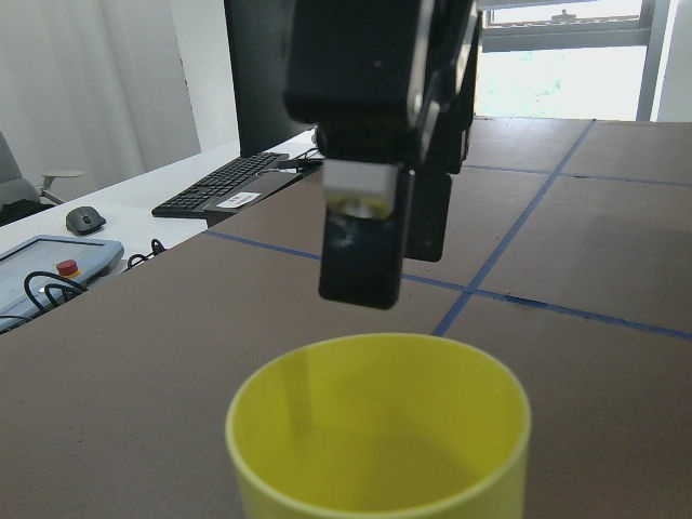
### Of the point at (258, 101) and the point at (209, 187), which is a longer way from the camera?
(A) the point at (209, 187)
(B) the point at (258, 101)
(A)

### Let me know how far beyond the point at (585, 313) the point at (94, 146) sits along the viewing direction.
(A) 477 mm
(B) 1131 mm
(C) 1741 mm
(D) 734 mm
(C)

### how far is the point at (603, 439) from the point at (258, 101) in real life
(A) 764 mm
(B) 367 mm
(A)

